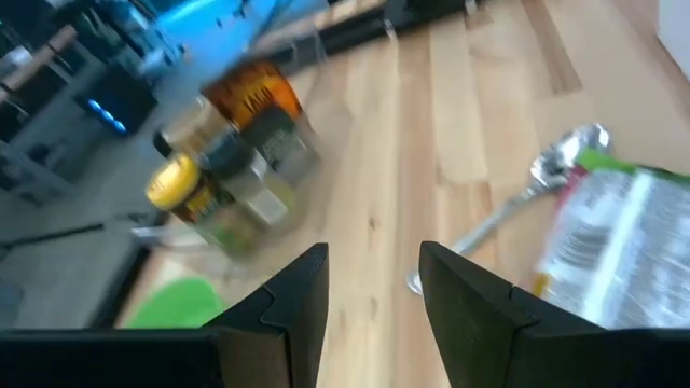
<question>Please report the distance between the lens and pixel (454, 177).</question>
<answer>30.8 cm</answer>
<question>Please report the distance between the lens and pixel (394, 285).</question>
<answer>27.1 cm</answer>
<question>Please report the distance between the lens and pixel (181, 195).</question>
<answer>28.7 cm</answer>
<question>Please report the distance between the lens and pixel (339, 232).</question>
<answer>32.7 cm</answer>
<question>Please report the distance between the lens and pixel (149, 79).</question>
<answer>393.0 cm</answer>
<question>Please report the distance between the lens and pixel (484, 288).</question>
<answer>7.4 cm</answer>
